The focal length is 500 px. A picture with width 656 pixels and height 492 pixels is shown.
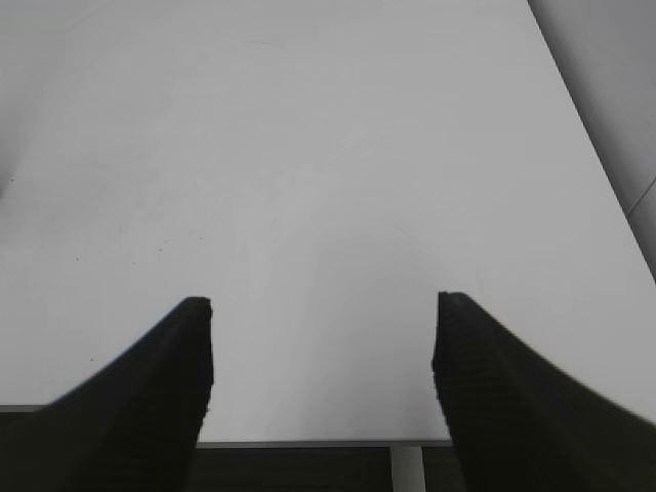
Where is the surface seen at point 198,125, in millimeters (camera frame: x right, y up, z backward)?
(-128, 99, -490)

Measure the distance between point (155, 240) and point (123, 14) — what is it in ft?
1.098

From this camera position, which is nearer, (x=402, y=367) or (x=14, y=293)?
(x=402, y=367)

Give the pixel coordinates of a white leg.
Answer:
[407, 466]

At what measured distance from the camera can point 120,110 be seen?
0.502 metres

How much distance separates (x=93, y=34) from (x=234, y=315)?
0.400m

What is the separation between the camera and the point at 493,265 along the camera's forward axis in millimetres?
396

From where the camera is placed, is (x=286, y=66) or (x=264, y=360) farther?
(x=286, y=66)

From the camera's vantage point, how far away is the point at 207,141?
0.477 m

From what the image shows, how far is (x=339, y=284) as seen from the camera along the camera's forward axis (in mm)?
388

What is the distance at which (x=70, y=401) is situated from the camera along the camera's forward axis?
7.7cm

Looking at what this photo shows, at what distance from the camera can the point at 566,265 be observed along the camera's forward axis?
0.396m

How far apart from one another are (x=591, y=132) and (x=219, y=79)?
1.274 feet

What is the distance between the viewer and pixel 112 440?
2.67 inches

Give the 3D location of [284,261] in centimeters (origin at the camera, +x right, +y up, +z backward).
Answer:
(-3.7, -2.8, -40.0)

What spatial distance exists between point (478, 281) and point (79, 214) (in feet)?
1.091

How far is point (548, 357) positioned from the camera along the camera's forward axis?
35.3cm

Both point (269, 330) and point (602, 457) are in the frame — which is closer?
point (602, 457)
